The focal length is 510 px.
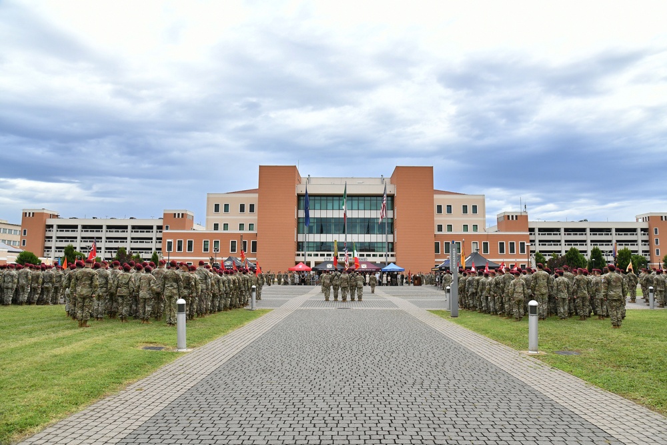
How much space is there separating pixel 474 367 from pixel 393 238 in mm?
70145

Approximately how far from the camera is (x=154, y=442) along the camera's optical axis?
4.87 metres

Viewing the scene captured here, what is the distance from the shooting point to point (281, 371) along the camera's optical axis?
27.3 ft

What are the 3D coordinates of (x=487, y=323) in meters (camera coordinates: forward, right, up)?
(16.61, 5.05, -3.31)

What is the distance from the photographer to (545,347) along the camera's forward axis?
1119 cm

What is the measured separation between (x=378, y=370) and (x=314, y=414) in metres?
2.78

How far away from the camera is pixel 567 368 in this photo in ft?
28.4

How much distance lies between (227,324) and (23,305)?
11.5m

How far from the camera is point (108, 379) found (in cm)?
751

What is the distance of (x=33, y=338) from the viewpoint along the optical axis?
11555mm

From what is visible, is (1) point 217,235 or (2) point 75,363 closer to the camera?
(2) point 75,363

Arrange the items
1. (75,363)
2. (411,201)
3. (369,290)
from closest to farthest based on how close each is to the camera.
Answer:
(75,363) < (369,290) < (411,201)

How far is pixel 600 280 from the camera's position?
55.7 feet

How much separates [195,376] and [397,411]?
3.59 m

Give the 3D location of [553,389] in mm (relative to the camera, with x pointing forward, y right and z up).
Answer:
(7160, 3123, -2372)

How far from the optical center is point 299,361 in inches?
364

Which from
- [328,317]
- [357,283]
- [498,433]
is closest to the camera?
[498,433]

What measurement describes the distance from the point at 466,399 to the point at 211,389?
348 centimetres

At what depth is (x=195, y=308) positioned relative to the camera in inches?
667

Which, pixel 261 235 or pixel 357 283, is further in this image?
pixel 261 235

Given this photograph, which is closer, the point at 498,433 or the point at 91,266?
the point at 498,433

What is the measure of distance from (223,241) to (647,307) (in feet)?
205

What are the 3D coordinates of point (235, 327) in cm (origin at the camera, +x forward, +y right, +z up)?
(1503, -293, -311)
